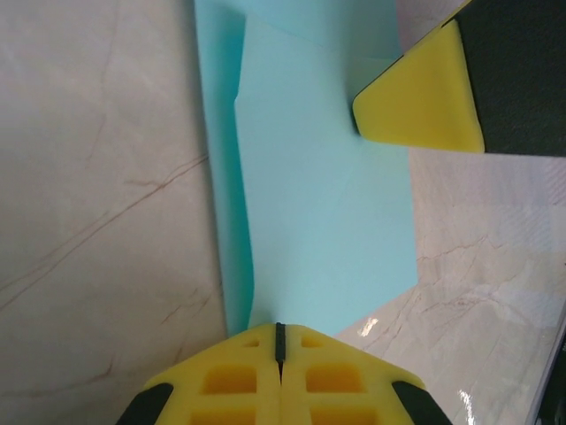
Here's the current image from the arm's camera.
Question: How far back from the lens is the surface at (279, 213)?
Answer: About 0.098 m

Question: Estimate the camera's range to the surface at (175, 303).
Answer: About 0.078 m

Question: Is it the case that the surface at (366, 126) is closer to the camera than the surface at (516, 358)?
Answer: Yes

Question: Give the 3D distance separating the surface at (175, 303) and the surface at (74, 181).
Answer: About 0.033 m

